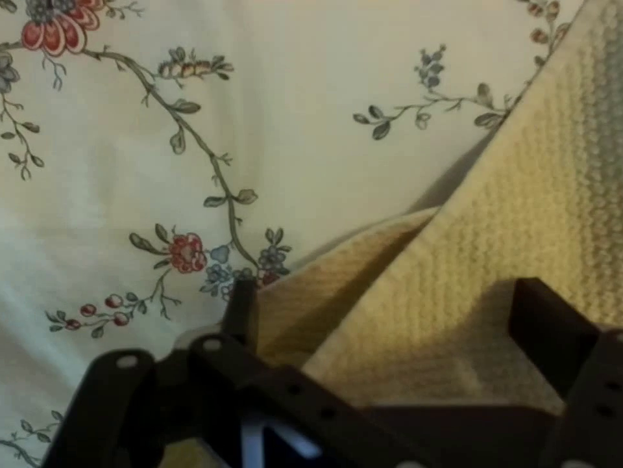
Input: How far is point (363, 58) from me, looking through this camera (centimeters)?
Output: 16.5
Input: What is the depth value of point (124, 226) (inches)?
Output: 6.6
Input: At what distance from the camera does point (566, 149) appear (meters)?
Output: 0.169
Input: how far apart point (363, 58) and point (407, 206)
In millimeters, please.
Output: 55
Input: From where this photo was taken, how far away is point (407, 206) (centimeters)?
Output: 17.9
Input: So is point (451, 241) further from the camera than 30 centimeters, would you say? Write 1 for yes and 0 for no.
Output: 0
